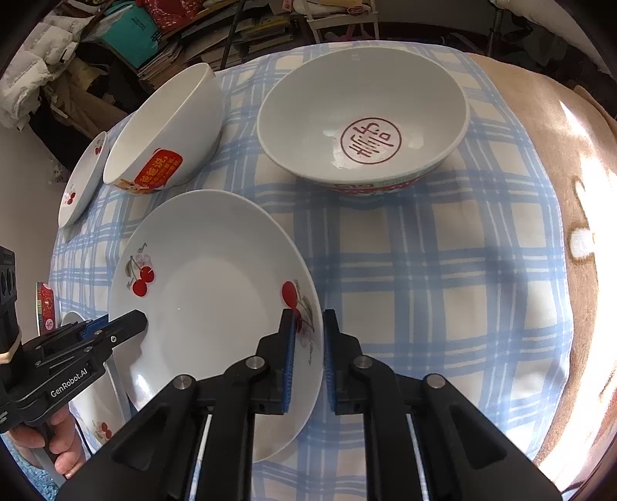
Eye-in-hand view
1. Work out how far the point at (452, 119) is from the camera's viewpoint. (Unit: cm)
9.0
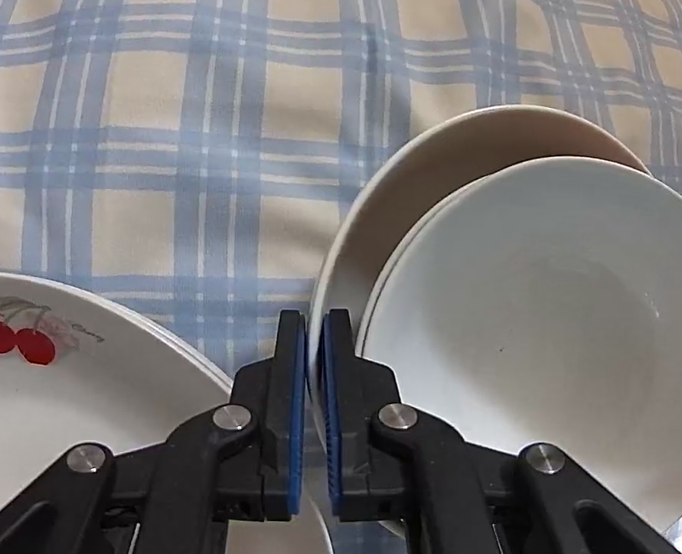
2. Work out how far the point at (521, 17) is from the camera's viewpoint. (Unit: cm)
18.2
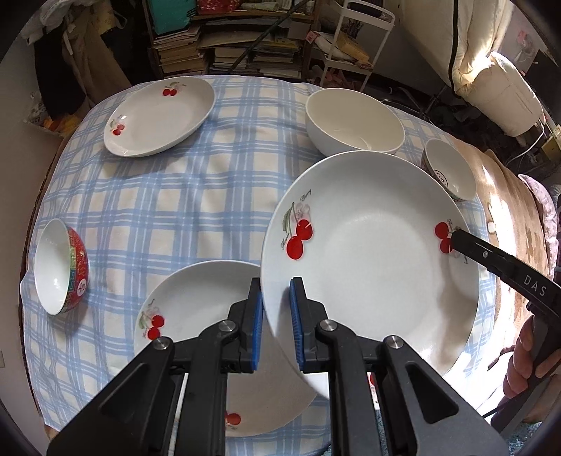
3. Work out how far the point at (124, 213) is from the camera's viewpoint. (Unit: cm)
21.2
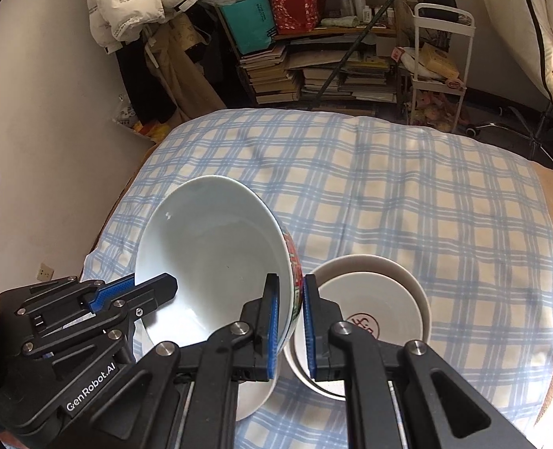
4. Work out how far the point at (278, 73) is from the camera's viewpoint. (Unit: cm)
89.9
